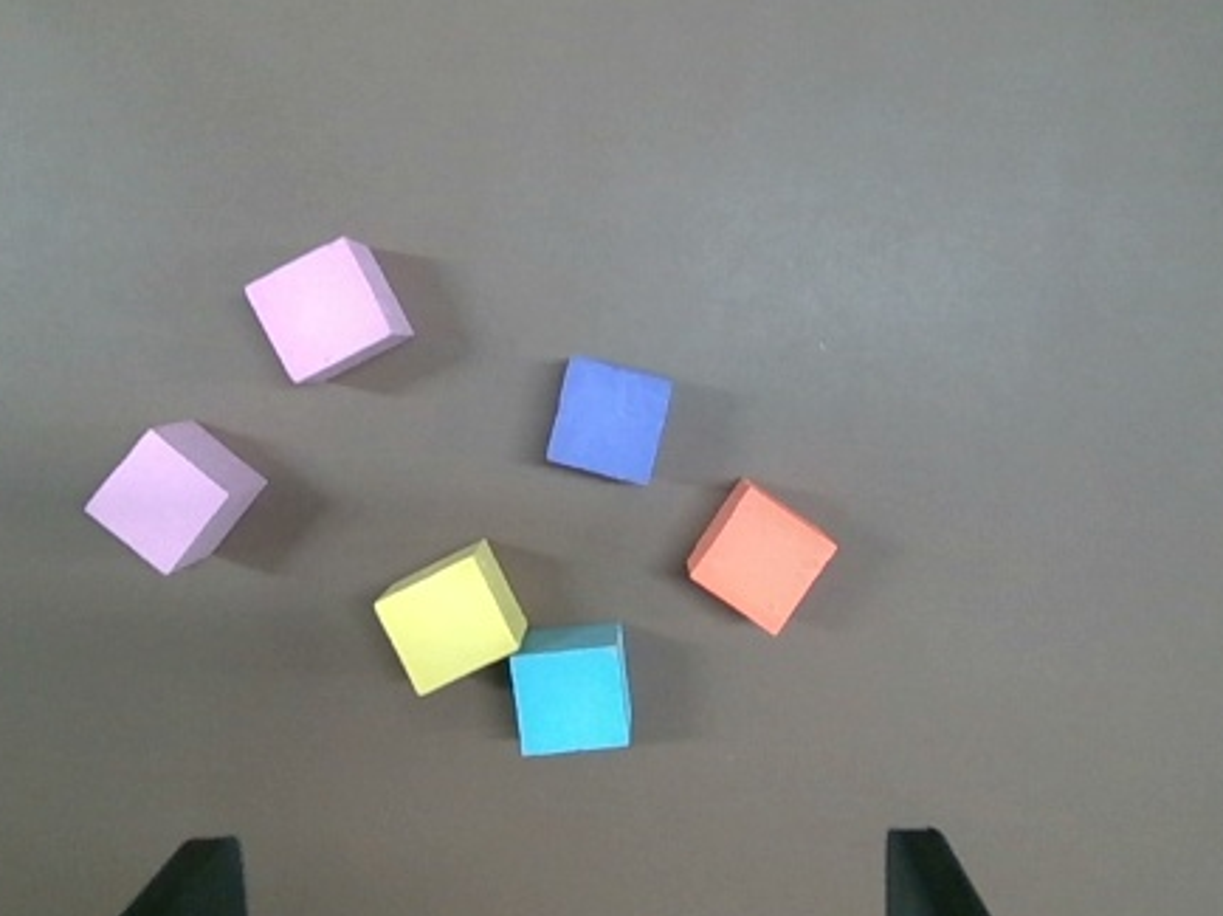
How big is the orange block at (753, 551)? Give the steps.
Actual span ≈ 6.5 cm
Opposite edges: (710, 522), (808, 589)
Span in pixels = √((808 - 710)² + (589 - 522)²) = 119 px
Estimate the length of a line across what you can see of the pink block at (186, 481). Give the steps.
Actual span ≈ 7.5 cm
Opposite edges: (133, 547), (219, 442)
Span in pixels = √((219 - 133)² + (547 - 442)²) = 136 px
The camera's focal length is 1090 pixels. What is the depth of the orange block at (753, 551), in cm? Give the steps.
Distance = focal length · actual span / span in pixels = 1090 · 6.5 / 119 = 59.5 cm
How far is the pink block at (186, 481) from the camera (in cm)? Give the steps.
Distance = focal length · actual span / span in pixels = 1090 · 7.5 / 136 = 60.1 cm
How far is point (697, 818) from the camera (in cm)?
67.7
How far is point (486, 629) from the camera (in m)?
0.607
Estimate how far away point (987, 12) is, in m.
0.635
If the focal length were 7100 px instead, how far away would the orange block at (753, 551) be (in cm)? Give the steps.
Distance = focal length · actual span / span in pixels = 7100 · 6.5 / 119 = 387.8 cm
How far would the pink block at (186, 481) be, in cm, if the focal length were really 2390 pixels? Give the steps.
Distance = focal length · actual span / span in pixels = 2390 · 7.5 / 136 = 131.8 cm
